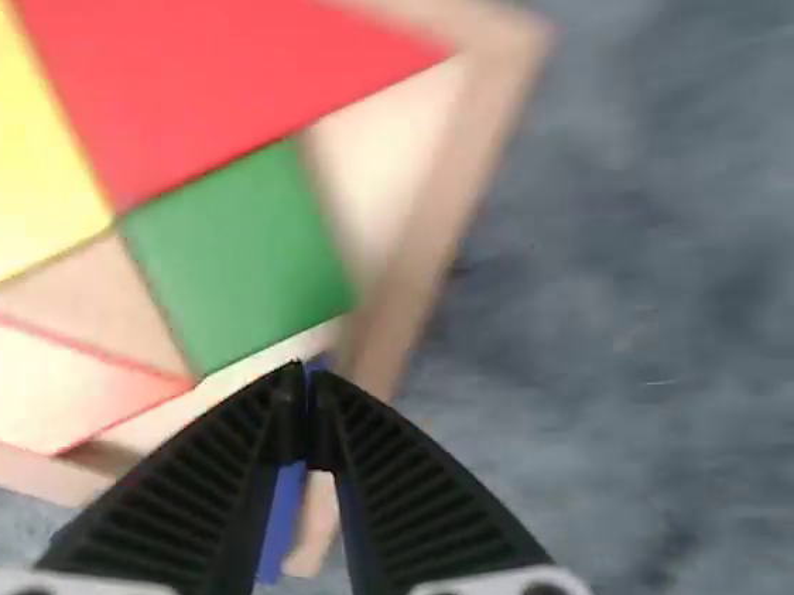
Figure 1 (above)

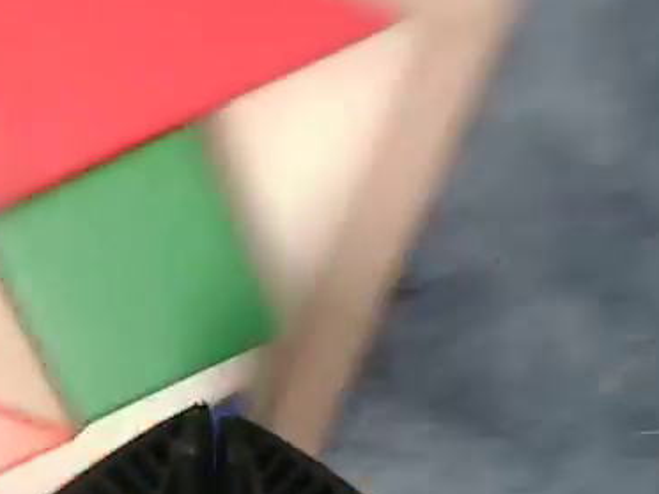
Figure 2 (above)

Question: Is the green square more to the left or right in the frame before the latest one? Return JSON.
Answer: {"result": "left"}

